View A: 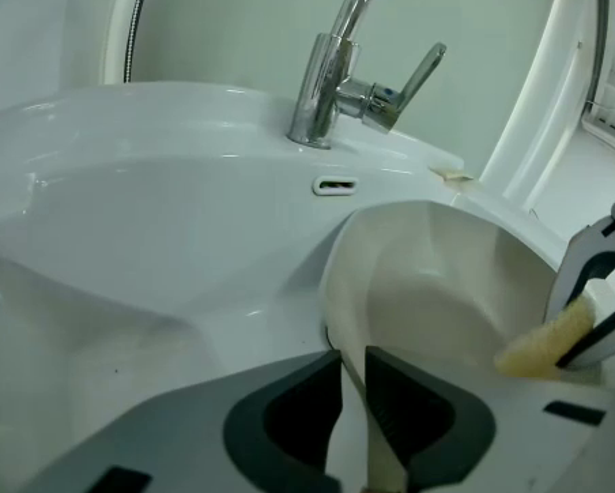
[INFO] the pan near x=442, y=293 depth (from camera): 9 in
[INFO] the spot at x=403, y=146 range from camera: 13 in
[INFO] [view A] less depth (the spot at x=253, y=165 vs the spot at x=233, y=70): The spot at x=253, y=165
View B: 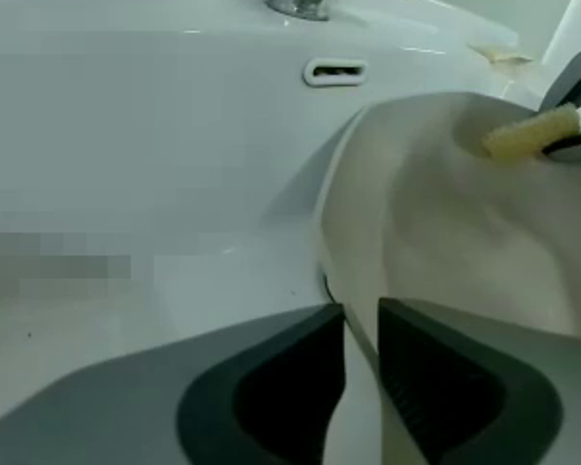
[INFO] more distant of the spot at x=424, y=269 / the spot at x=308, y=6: The spot at x=424, y=269
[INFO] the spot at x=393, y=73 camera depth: 7 in
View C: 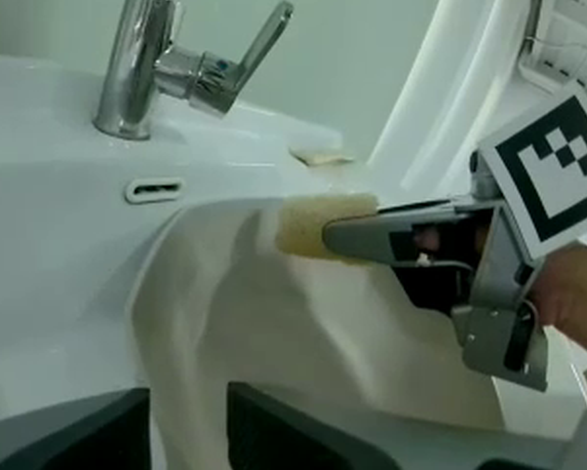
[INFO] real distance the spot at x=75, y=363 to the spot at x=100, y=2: 16 in
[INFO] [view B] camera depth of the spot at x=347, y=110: 7 in
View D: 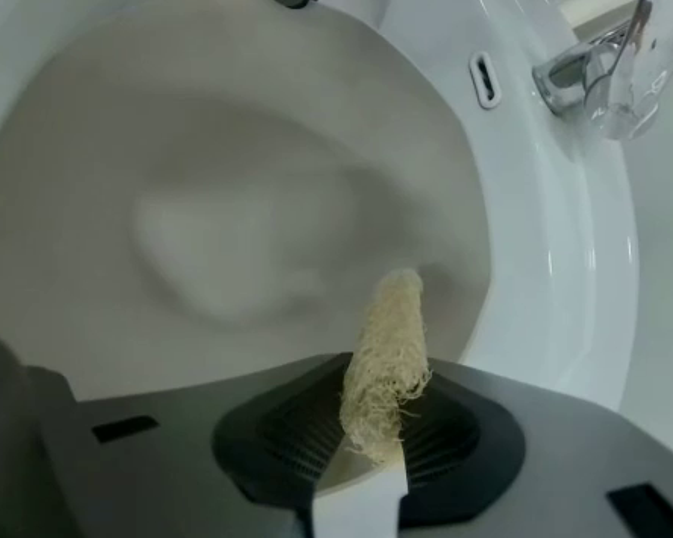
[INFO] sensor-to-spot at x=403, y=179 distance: 7 in
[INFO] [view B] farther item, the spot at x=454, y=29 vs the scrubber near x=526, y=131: The spot at x=454, y=29
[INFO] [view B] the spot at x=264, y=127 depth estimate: 7 in
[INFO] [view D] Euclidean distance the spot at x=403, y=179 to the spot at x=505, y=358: 6 in
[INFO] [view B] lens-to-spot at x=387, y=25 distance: 8 in
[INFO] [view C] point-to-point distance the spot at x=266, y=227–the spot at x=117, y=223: 6 in
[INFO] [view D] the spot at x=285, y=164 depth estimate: 7 in
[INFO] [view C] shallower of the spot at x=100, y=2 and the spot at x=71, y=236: The spot at x=71, y=236
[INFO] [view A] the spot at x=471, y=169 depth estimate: 32 in
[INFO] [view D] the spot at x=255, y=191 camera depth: 7 in
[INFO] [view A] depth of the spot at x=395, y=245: 10 in
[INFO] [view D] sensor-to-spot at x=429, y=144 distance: 6 in
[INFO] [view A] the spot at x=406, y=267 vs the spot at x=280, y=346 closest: The spot at x=280, y=346
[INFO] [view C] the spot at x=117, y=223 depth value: 7 in
